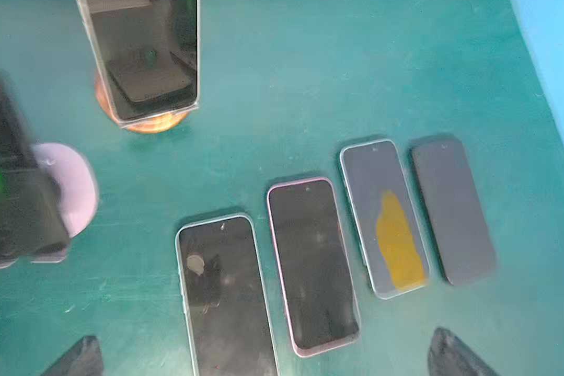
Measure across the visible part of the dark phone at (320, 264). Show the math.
Physical span: about 7.1 cm
Opposite edges: (280, 272), (348, 260)
Span in pixels = sqrt((348 - 280)^2 + (272 - 260)^2) = 69 px
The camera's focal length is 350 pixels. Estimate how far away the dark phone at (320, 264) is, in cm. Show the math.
Distance = focal length * physical span / span in pixels = 350 * 7.1 / 69 = 36.0 cm
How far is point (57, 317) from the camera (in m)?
0.289
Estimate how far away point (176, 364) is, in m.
0.302
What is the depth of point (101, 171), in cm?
32.5
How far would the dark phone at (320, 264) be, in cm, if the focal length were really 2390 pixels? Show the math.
Distance = focal length * physical span / span in pixels = 2390 * 7.1 / 69 = 245.9 cm
